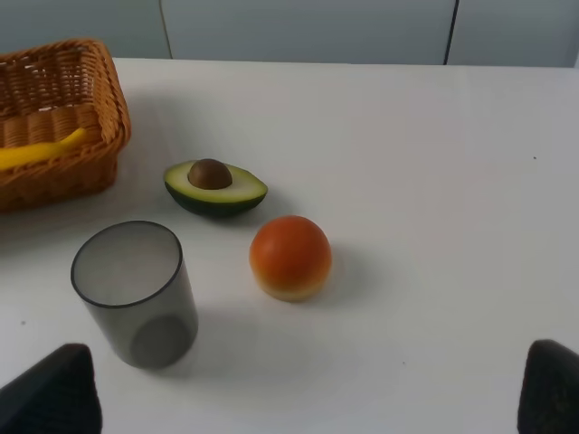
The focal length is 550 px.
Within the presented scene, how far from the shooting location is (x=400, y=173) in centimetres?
54.4

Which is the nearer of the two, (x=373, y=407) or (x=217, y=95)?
(x=373, y=407)

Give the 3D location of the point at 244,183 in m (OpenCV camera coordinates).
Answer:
(-0.042, -0.032, 0.499)

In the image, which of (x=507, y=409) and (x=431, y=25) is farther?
(x=431, y=25)

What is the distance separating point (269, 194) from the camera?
0.528m

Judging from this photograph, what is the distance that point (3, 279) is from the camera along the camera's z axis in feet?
1.521

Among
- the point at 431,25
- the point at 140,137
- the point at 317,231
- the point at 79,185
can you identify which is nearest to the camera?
the point at 317,231

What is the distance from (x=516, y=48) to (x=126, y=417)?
648mm

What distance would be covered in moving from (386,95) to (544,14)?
246mm

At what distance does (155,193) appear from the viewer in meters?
0.531

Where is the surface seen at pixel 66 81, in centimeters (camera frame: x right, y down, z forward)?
(-23.9, -14.5, 59.1)

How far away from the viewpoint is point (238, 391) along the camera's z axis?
39.5cm

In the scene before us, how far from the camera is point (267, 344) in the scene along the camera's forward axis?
0.419 meters

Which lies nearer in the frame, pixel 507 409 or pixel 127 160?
pixel 507 409

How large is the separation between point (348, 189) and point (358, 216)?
3.6 cm

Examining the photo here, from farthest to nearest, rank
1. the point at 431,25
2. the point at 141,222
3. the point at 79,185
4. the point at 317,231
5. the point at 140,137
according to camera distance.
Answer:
the point at 431,25
the point at 140,137
the point at 79,185
the point at 317,231
the point at 141,222

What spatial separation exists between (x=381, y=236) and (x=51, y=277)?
28.4cm

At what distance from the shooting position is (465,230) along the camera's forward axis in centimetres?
49.3

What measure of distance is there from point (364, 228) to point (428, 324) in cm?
10.7

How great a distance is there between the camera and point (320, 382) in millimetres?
398

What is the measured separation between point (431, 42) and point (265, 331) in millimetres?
494

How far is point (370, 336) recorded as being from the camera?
1.388 feet

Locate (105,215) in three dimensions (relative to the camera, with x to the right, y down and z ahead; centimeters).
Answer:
(-17.2, -0.3, 51.2)
